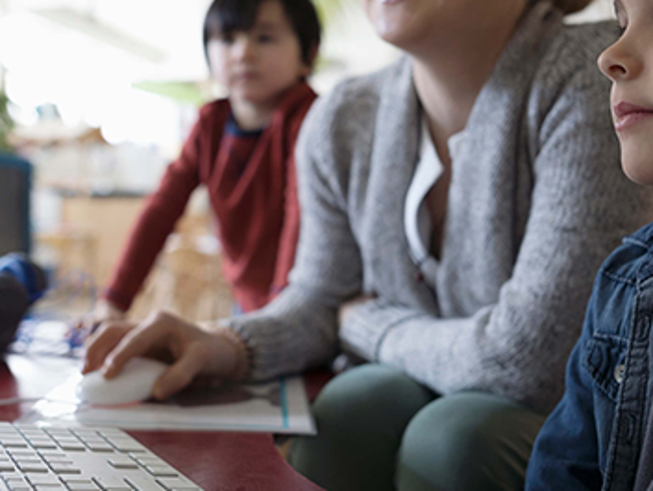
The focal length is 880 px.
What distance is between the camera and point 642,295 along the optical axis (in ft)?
2.21

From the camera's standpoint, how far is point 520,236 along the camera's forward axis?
104 cm

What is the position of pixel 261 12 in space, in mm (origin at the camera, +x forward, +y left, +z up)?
(2007, 151, 535)

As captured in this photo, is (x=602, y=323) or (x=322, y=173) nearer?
(x=602, y=323)

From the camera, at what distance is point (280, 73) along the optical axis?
6.58ft

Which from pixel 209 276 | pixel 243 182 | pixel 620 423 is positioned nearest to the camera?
pixel 620 423

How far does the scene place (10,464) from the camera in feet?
1.70

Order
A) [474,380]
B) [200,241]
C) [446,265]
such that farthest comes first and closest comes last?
[200,241] → [446,265] → [474,380]

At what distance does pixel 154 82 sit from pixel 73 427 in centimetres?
927

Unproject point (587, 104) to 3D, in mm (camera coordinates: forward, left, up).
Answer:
(956, -271, 148)

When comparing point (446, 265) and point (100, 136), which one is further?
point (100, 136)

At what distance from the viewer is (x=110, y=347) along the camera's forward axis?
0.87 m

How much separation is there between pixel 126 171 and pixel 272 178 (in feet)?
20.6

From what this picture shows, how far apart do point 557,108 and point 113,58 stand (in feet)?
30.8

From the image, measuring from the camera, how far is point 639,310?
0.67 meters

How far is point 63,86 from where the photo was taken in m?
9.26

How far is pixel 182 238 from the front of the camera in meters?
5.25

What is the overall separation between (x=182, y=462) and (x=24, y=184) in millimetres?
1317

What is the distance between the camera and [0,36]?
8.00m

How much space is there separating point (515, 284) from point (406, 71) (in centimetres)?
38

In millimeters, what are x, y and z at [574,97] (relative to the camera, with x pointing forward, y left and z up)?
(969, -261, 158)

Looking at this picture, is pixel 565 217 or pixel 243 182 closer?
pixel 565 217

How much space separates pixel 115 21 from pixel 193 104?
131cm
